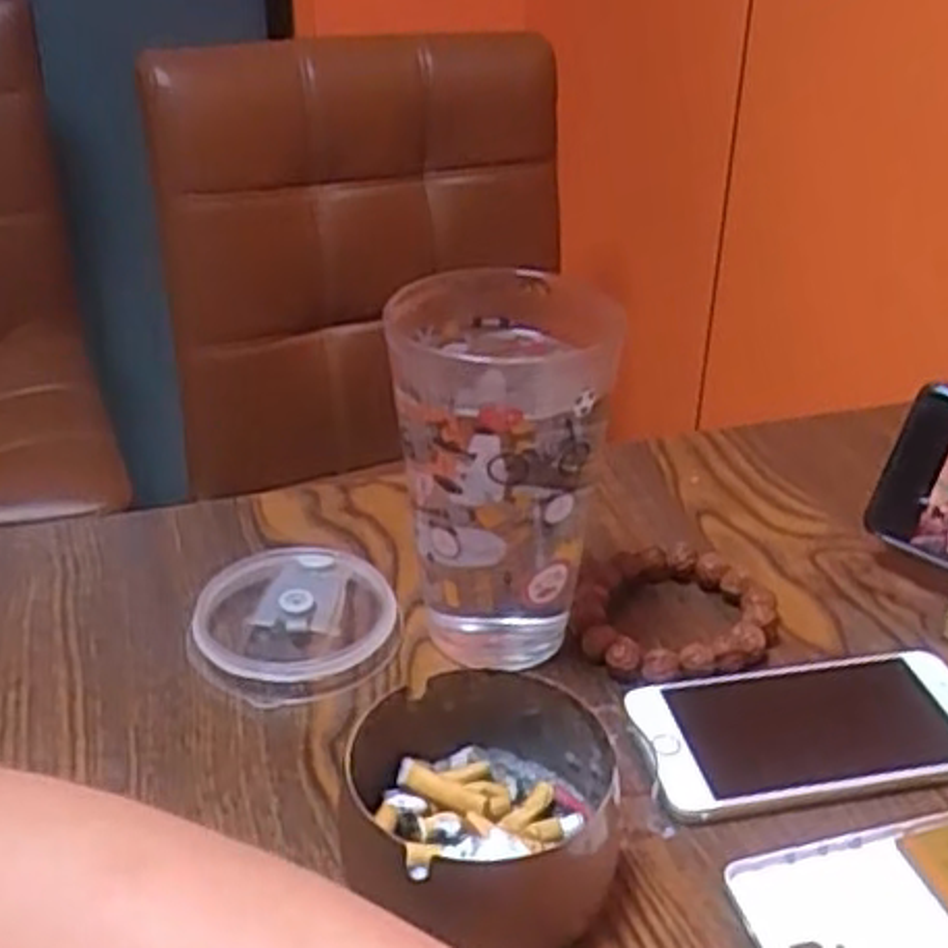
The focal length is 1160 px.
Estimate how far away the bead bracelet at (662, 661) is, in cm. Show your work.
Edges: (571, 622), (775, 599)
Actual span ≈ 8.7 cm
Apparent span = √((775 − 571)² + (622 − 599)²) = 205 px
Distance = focal length × actual span / apparent span = 1160 × 8.7 / 205 = 49.2 cm
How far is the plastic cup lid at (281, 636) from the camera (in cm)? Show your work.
Edges: (188, 625), (398, 625)
Actual span ≈ 8.6 cm
Apparent span = 398 − 188 = 210 px
Distance = focal length × actual span / apparent span = 1160 × 8.6 / 210 = 47.5 cm
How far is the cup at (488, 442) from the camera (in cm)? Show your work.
Edges: (503, 267), (503, 668)
Actual span ≈ 15.7 cm
Apparent span = 668 − 267 = 401 px
Distance = focal length × actual span / apparent span = 1160 × 15.7 / 401 = 45.4 cm
